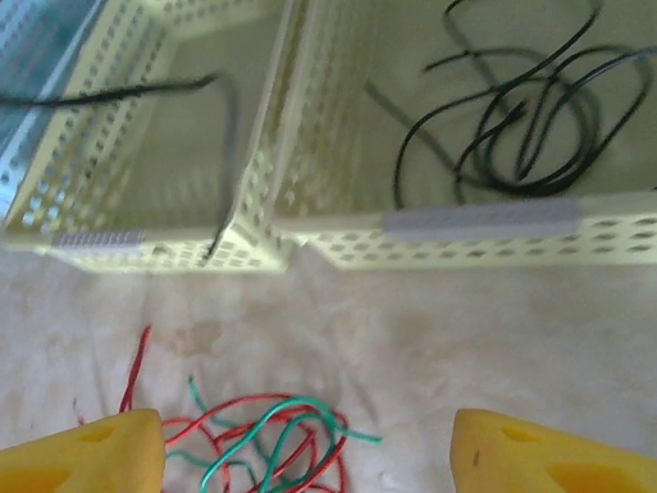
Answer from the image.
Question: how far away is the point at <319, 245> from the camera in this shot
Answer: About 0.283 m

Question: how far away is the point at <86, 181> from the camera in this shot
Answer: About 0.415 m

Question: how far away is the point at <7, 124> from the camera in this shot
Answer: About 0.581 m

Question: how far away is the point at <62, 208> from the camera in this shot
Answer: About 0.392 m

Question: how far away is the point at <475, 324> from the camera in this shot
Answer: About 0.276 m

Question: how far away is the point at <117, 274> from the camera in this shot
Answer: About 0.405 m

